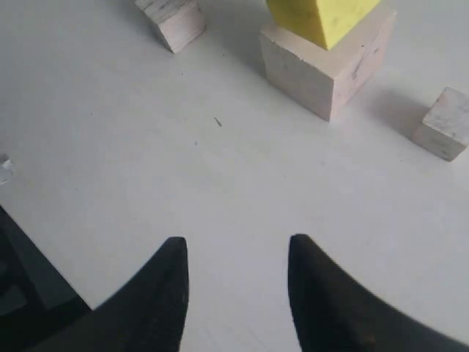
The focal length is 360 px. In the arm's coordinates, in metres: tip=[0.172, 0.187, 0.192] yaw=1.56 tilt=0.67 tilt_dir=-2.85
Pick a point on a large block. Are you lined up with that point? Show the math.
Large block: at (321, 78)
Spot straight below the gripper: (284, 264)
Error right in the image ≈ 0.037 m
Error up in the image ≈ 0.147 m
Image right, in the arm's axes = (cos(yaw), sin(yaw)) = (cos(1.56), sin(1.56)) = (0.011, 1.000)
Image up, in the arm's axes = (-sin(yaw), cos(yaw)) = (-1.000, 0.011)
Move = error right × image right + error up × image up = 0.037 × (0.011, 1.000) + 0.147 × (-1.000, 0.011) = (-0.147, 0.039) m
Target = tip + move = (0.172, 0.187) + (-0.147, 0.039) = (0.025, 0.226) m
Distance to move = √((-0.147)² + 0.039²) = 0.152 m
Lined up (within 0.02 m)? 0.152 ≥ 0.02, so no
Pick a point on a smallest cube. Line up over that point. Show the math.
Smallest cube: at (442, 133)
Spot straight below the gripper: (284, 264)
Error right in the image ≈ 0.129 m
Error up in the image ≈ 0.103 m
Image right, in the arm's axes = (cos(yaw), sin(yaw)) = (cos(1.56), sin(1.56)) = (0.011, 1.000)
Image up, in the arm's axes = (-sin(yaw), cos(yaw)) = (-1.000, 0.011)
Move = error right × image right + error up × image up = 0.129 × (0.011, 1.000) + 0.103 × (-1.000, 0.011) = (-0.102, 0.130) m
Target = tip + move = (0.172, 0.187) + (-0.102, 0.130) = (0.070, 0.317) m
Distance to move = √((-0.102)² + 0.130²) = 0.165 m
Lined up before the move (within 0.02 m)? 0.165 ≥ 0.02, so no
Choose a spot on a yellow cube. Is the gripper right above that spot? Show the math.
Yellow cube: at (323, 22)
Spot straight below the gripper: (284, 264)
Error right in the image ≈ 0.037 m
Error up in the image ≈ 0.156 m
Image right, in the arm's axes = (cos(yaw), sin(yaw)) = (cos(1.56), sin(1.56)) = (0.011, 1.000)
Image up, in the arm's axes = (-sin(yaw), cos(yaw)) = (-1.000, 0.011)
Move = error right × image right + error up × image up = 0.037 × (0.011, 1.000) + 0.156 × (-1.000, 0.011) = (-0.156, 0.039) m
Target = tip + move = (0.172, 0.187) + (-0.156, 0.039) = (0.016, 0.226) m
Distance to move = √((-0.156)² + 0.039²) = 0.161 m
Lined up (within 0.02 m)? 0.161 ≥ 0.02, so no
